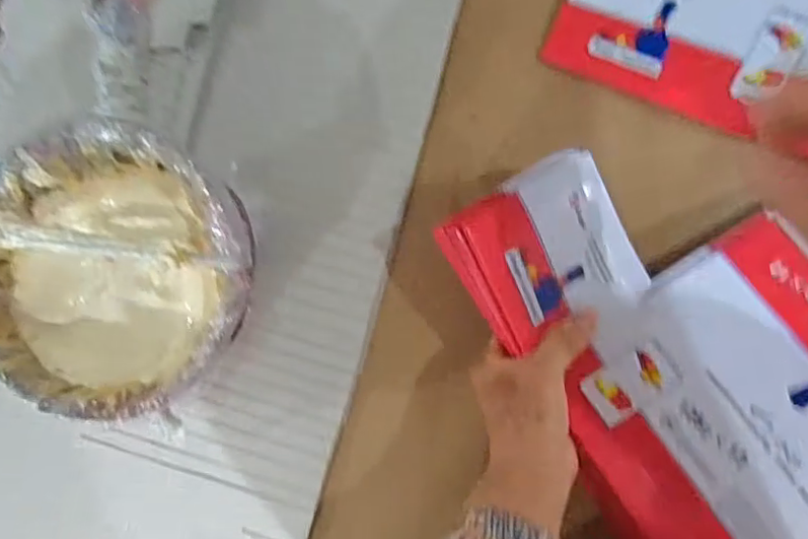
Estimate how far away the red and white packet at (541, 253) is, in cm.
39.8
